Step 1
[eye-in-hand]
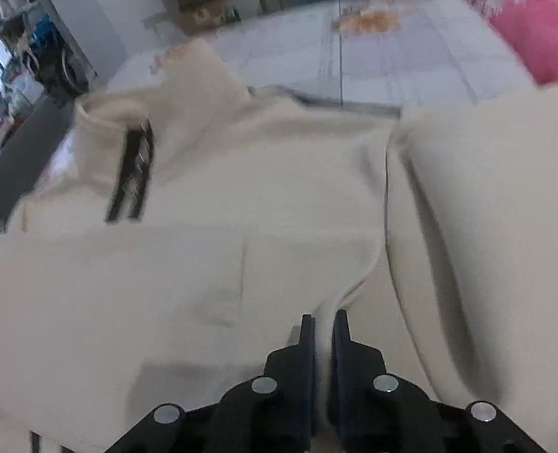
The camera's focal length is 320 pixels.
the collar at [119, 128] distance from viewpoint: 23.5cm
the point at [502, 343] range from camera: 8.9cm
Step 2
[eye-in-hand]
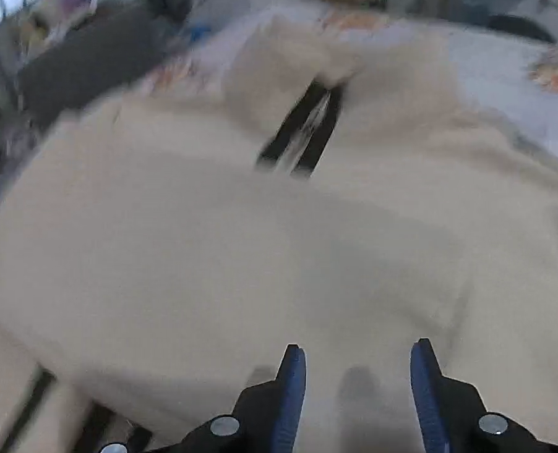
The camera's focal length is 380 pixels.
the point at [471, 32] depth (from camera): 39.9cm
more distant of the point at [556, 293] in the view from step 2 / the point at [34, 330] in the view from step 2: The point at [34, 330] in the view from step 2
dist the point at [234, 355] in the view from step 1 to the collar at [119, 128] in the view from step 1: 20.8cm
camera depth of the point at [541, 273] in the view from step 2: 14.3cm
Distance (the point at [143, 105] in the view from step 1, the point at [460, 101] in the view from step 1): 24.9cm
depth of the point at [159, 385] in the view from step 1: 13.6cm
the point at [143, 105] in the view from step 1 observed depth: 24.1cm
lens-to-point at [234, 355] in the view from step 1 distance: 13.3cm
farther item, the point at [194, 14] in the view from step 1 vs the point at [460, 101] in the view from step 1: The point at [194, 14] in the view from step 1
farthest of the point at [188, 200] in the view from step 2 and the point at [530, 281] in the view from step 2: The point at [188, 200] in the view from step 2
